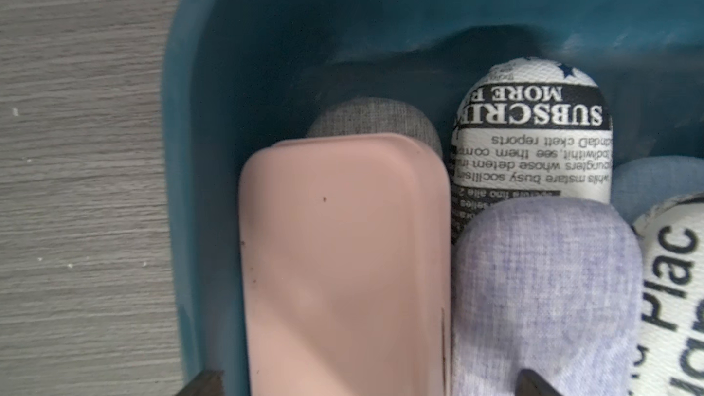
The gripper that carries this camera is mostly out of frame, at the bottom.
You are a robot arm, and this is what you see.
Please state the horizontal and vertical adjustment that aligns the gripper's axis with the lavender case @ column 542, row 306. (in centimeters) Reply in plain English.
5.1 centimeters to the right and 2.3 centimeters up to line up with the lavender case @ column 542, row 306.
Along the gripper's pointing direction, how far is the fingertip plane from the lavender case @ column 542, row 306? (in centimeters) Tell me briefly.
I'd say 0.9 centimeters.
Need the left-right offset of the pink case @ column 339, row 279 wrt the fingertips. (in centimeters) Tell me briefly.
Best guess: 0.6 centimeters to the left.
how much further forward from the jaw tips to the pink case @ column 339, row 279
(in centimeters) Tell me briefly.
I'd say 1.1 centimeters.
